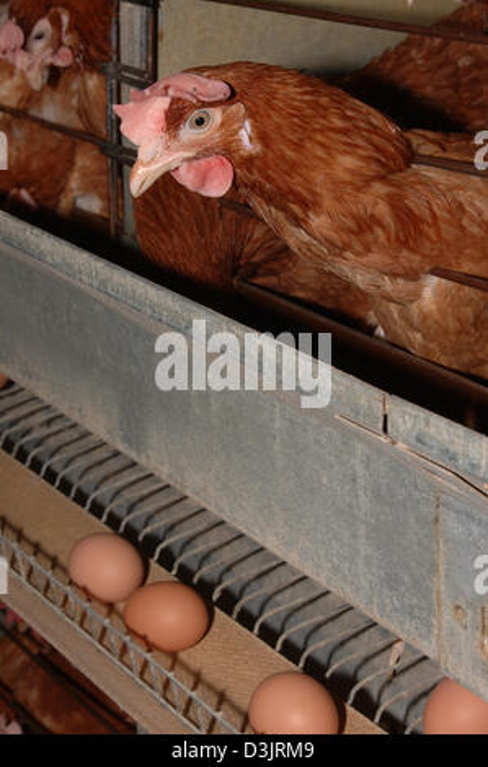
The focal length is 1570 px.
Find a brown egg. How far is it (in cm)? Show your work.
Pixel: (292, 707)
Endpoints: (250, 702), (337, 712)
Size in pixels = sqrt((337 - 250)^2 + (712 - 702)^2) = 88 px
Physical size ≈ 5.2 cm
Distance = focal length * physical size / size in pixels = 1570 * 5.2 / 88 = 92.8 cm
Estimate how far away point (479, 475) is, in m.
0.749
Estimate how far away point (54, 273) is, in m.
0.953
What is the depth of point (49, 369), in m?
1.008
